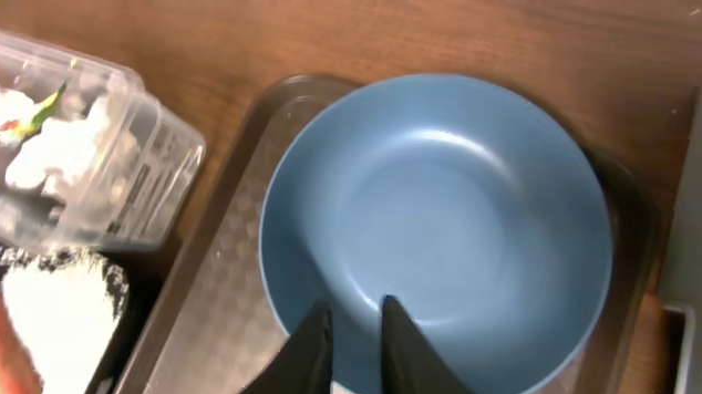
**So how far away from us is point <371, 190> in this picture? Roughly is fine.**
27 centimetres.

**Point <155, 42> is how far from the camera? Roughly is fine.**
37 centimetres.

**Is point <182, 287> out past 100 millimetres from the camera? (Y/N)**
Y.

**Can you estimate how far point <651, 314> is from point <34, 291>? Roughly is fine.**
48 centimetres.

